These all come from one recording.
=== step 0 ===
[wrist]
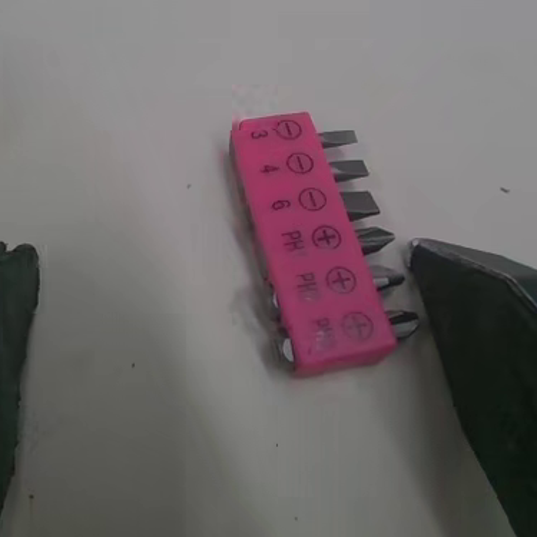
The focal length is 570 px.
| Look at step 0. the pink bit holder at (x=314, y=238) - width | 16mm |
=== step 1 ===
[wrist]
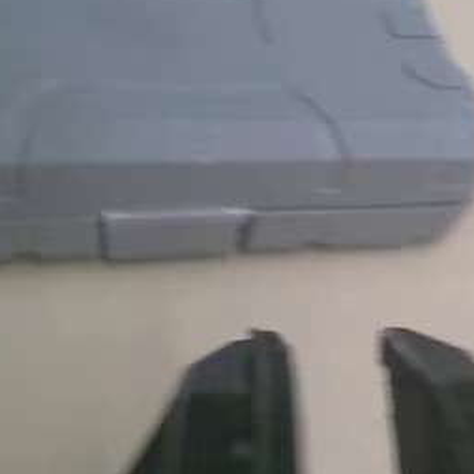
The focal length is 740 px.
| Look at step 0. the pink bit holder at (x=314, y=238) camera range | 93mm |
